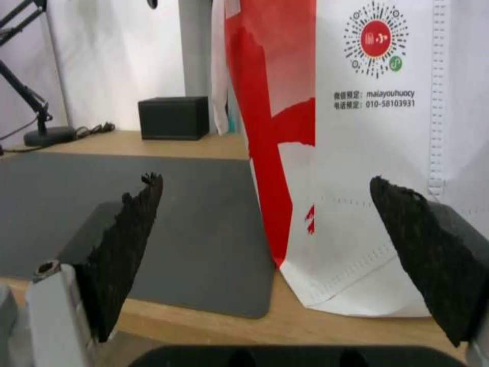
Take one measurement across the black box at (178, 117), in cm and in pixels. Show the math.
Real size ≈ 22.4 cm
Edge pixels: (139, 119), (208, 117)
Size in the image = sqrt((208 - 139)^2 + (119 - 117)^2) = 69 px
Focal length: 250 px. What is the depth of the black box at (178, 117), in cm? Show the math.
Distance = focal length * real size / size in the image = 250 * 22.4 / 69 = 81.2 cm
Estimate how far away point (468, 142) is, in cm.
20.0
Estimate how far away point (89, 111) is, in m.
0.996
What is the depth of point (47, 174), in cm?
61.0
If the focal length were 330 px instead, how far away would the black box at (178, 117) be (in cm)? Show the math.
Distance = focal length * real size / size in the image = 330 * 22.4 / 69 = 107.1 cm
